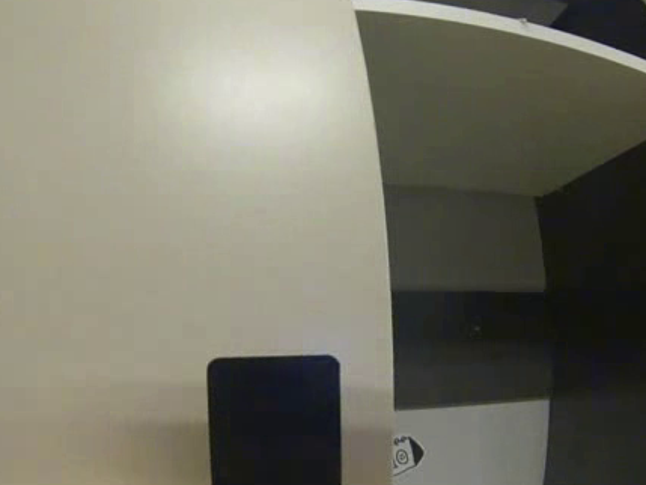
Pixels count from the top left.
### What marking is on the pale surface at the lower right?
There is a small black line drawing with a circular shape in it.

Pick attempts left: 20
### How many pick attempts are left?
There are 20 pick attempts left.

### Please give distance of the point seen at (505, 80) from point (332, 36).
0.142 m

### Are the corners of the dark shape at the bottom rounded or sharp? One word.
Rounded

### how far away is point (332, 36) from the camera in this shot
0.162 m

### Assess if point (42, 232) is at a larger distance from the camera than the point seen at (505, 80). Return a boolean.
false

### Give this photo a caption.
A smooth pale panel beside a shadowy, open compartment.

